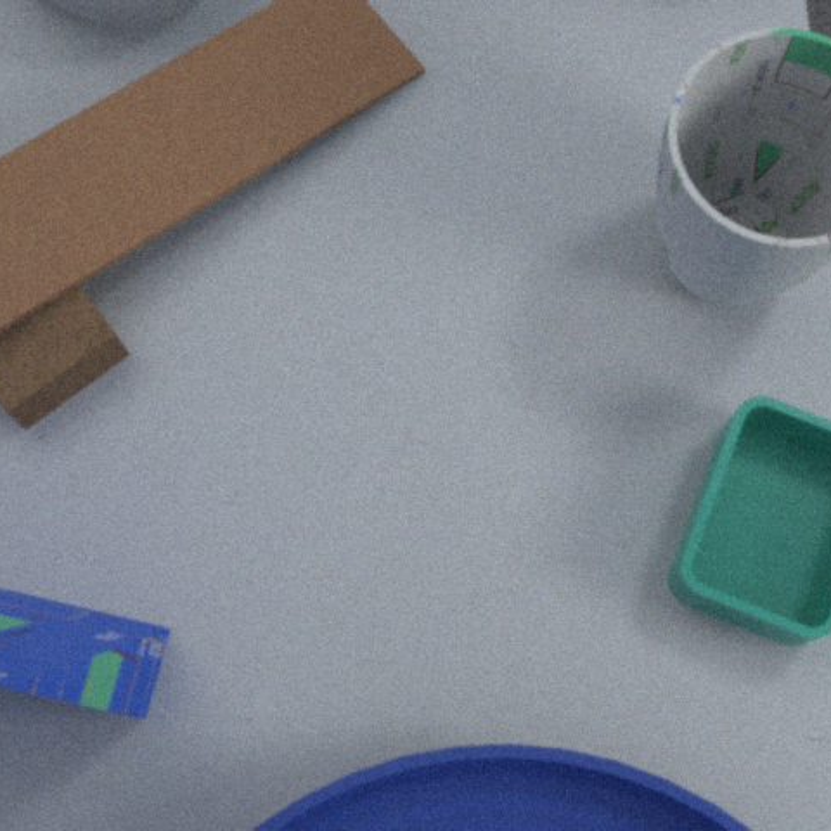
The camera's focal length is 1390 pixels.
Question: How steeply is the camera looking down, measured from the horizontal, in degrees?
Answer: approx. 75 degrees

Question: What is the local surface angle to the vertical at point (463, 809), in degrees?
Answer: approx. 64 degrees

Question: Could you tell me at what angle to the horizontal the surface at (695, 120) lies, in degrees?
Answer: approx. 83 degrees

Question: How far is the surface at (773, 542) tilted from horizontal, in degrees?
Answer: approx. 0 degrees

